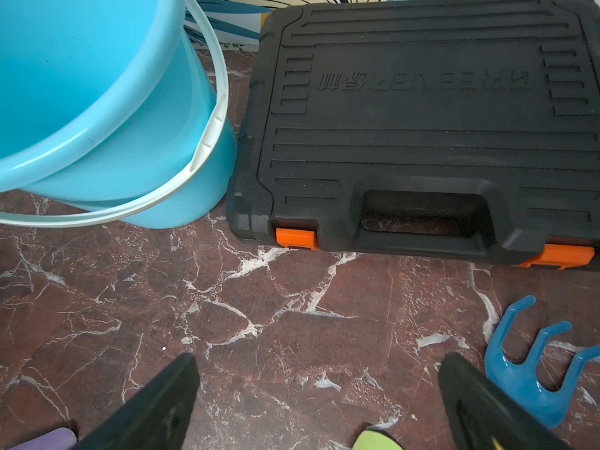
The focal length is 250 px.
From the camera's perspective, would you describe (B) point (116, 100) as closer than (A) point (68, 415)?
Yes

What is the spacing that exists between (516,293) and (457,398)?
9.15 inches

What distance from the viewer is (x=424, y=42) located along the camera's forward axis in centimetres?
25.7

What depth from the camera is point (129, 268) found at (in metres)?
0.329

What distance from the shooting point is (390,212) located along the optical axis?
0.862 ft

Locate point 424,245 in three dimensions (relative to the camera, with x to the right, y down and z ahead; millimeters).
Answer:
(115, 17, 224)

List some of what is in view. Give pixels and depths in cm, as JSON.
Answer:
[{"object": "black case", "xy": [430, 117], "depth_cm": 23.0}, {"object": "blue fork-rake", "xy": [528, 371], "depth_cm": 21.9}]

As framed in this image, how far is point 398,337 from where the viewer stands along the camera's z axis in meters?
0.251

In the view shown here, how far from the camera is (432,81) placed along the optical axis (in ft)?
0.791

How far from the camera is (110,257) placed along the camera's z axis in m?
0.338

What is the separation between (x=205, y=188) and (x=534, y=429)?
28.0cm

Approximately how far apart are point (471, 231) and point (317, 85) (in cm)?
20.6

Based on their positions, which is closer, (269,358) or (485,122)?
(485,122)

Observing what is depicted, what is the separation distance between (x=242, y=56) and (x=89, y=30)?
0.194 metres

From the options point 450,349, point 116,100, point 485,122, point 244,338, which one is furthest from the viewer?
point 244,338

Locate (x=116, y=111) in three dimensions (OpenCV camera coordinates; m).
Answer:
(-0.106, -0.062, 0.155)

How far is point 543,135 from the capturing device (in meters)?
0.205

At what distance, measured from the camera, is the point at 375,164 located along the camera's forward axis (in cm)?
22.5
